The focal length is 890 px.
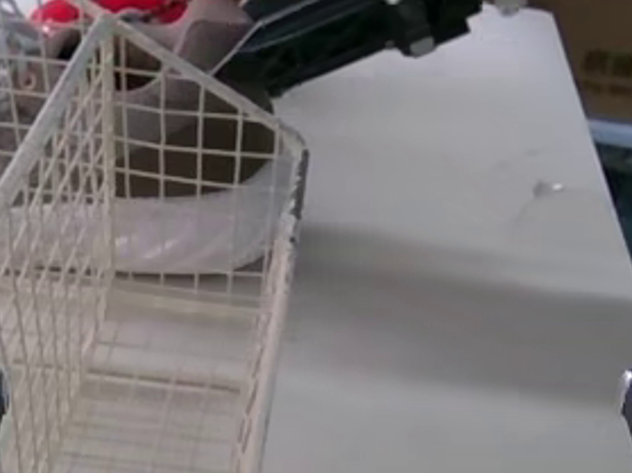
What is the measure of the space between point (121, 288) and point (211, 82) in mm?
125

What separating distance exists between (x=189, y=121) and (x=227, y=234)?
58mm

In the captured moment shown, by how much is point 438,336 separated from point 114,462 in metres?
0.15

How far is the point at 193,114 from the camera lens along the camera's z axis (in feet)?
1.02

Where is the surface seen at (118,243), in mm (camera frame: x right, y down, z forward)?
(-79, 3, 356)

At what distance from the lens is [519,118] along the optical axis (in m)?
0.55

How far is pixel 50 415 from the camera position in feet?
1.01

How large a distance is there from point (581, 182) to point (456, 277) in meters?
0.13

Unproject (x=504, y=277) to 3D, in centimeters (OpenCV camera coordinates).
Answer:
(8.6, 1.9, 42.3)

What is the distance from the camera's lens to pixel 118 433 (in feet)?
1.03

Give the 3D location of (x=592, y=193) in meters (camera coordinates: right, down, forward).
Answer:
(0.147, -0.022, 0.499)

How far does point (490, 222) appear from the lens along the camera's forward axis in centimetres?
46.0

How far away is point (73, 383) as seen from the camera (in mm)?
327

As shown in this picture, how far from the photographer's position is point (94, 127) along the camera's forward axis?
0.970 ft

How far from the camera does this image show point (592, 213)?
0.48 metres

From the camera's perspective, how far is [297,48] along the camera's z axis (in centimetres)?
34.6
